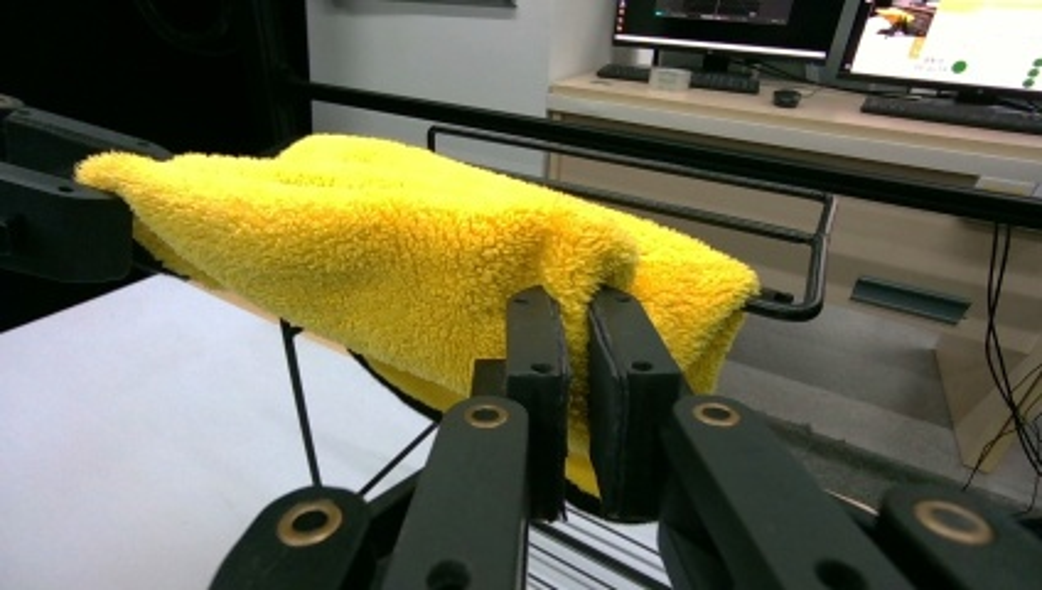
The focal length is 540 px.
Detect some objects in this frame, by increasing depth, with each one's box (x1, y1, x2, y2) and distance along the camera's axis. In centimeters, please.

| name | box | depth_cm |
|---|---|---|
| black keyboard | [860, 96, 1042, 135] | 115.8 |
| computer monitor | [840, 0, 1042, 103] | 121.2 |
| black computer mouse | [774, 88, 801, 108] | 123.2 |
| black keyboard | [597, 64, 759, 93] | 144.7 |

